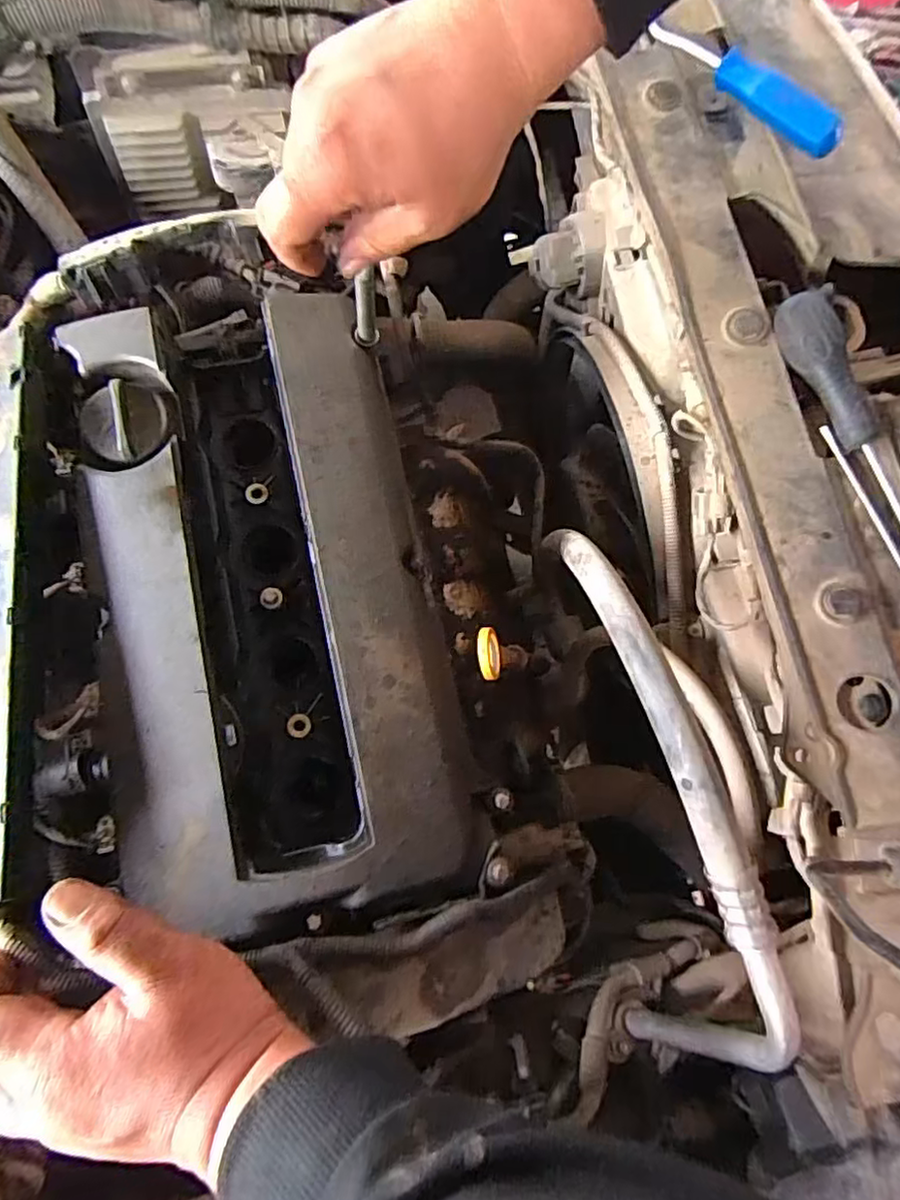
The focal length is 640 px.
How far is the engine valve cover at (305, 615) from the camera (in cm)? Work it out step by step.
Endpoints: (268, 293), (400, 900)
Real size ≈ 41.2 cm
Apparent size = √((400 - 268)² + (900 - 293)²) = 621 px
Depth = focal length × real size / apparent size = 640 × 41.2 / 621 = 42.5 cm
